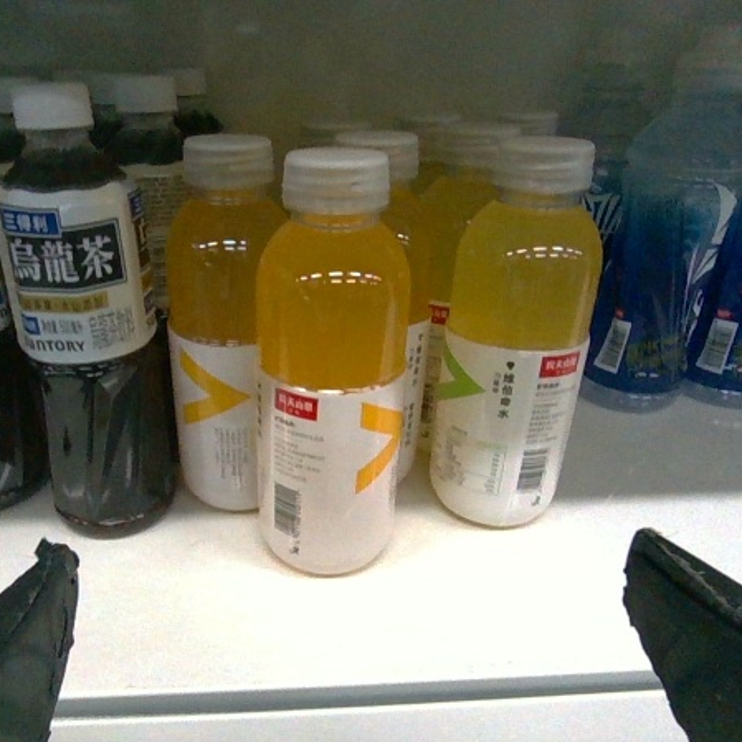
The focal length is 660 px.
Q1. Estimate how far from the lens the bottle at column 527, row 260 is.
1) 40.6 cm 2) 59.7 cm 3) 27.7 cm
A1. 3)

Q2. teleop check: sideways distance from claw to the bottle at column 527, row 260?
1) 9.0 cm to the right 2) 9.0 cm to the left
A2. 1)

